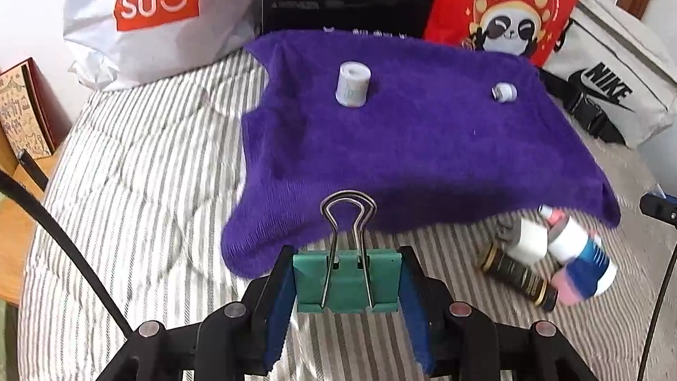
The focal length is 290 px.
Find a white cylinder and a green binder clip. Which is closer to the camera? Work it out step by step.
White cylinder: at (355, 76), depth ≈ 25.4 cm
Green binder clip: at (344, 281), depth ≈ 10.7 cm
Compare the depths: 10.7 < 25.4
Closer to the camera: green binder clip
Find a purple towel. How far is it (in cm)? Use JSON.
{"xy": [432, 147], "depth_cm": 25.4}
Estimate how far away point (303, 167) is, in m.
0.215
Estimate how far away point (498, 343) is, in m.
0.066
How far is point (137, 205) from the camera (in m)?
0.187
